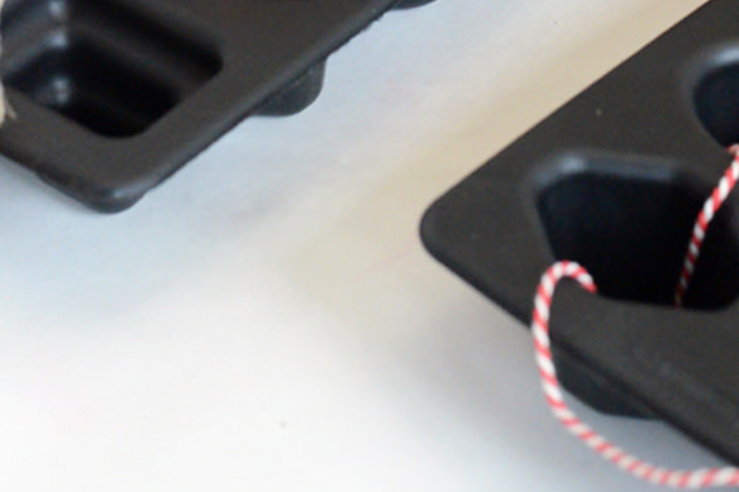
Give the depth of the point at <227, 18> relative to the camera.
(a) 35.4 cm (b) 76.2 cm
a
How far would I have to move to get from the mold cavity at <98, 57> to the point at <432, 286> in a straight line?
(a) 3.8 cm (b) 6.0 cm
b
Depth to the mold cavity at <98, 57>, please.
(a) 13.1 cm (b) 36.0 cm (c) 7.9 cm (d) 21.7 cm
b
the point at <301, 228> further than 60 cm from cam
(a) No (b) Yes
a
